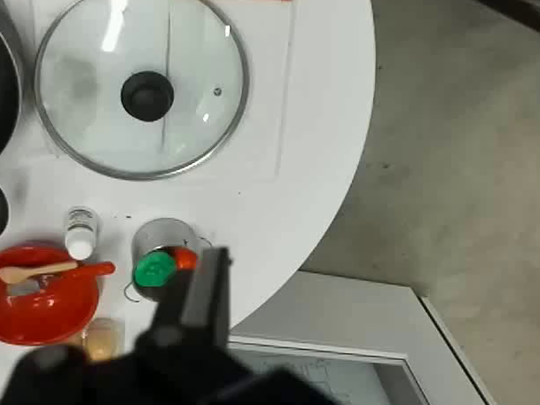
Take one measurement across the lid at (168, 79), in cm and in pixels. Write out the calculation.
Physical size ≈ 24.0 cm
Opposite edges: (36, 79), (247, 79)
Apparent size = 247 - 36 = 211 px
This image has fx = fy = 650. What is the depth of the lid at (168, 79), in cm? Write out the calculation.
Distance from the camera = focal length · physical size / apparent size = 650 · 24.0 / 211 = 73.9 cm
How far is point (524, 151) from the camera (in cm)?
176.4
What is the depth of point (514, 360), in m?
2.211
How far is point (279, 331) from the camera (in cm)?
151.1
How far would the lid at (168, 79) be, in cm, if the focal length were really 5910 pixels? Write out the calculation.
Distance from the camera = focal length · physical size / apparent size = 5910 · 24.0 / 211 = 672.2 cm
